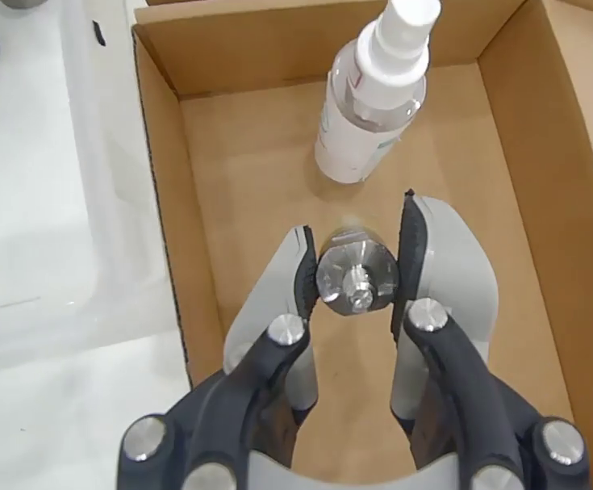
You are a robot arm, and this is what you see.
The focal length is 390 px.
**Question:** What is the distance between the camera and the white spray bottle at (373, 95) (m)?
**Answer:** approx. 0.136 m

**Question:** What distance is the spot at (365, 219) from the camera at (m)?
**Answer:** approx. 0.237 m

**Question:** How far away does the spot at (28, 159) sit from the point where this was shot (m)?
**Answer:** approx. 0.243 m

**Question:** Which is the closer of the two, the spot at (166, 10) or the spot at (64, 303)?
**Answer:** the spot at (166, 10)

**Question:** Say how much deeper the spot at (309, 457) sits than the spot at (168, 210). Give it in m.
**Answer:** approx. 0.044 m

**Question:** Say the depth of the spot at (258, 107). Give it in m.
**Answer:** approx. 0.243 m

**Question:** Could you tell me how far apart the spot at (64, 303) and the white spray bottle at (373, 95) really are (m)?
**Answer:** approx. 0.202 m

